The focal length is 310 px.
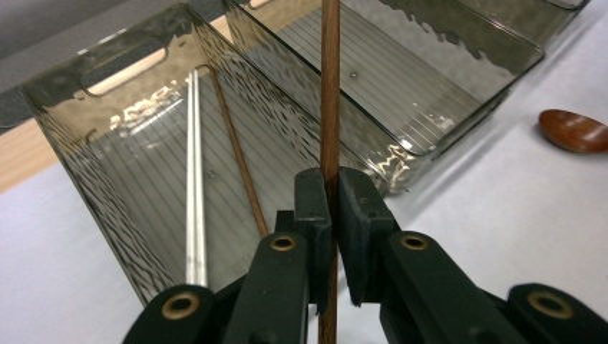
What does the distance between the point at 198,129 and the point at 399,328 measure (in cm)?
27.7

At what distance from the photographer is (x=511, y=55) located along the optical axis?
26.4 centimetres

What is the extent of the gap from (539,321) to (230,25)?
0.353 metres

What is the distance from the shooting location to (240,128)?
1.016 ft

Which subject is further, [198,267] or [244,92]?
[244,92]

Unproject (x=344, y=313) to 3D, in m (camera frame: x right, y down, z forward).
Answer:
(0.031, 0.105, 0.232)

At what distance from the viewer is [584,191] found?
10.69 inches

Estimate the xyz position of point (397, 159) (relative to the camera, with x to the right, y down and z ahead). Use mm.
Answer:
(67, -9, 221)

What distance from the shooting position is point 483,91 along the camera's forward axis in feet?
1.005

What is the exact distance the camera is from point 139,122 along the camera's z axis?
0.318 metres

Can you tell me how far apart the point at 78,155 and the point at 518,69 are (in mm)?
377

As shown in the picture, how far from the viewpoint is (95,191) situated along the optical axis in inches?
8.90

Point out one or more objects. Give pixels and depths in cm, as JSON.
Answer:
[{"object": "pale chopstick", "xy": [194, 178], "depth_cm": 27.6}, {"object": "brown chopstick", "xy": [330, 86], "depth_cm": 8.7}]

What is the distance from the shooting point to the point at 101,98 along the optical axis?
0.988 ft

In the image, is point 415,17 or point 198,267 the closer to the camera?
point 198,267

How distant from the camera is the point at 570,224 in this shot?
0.847ft

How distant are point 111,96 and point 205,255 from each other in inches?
7.53

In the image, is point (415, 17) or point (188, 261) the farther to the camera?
point (415, 17)
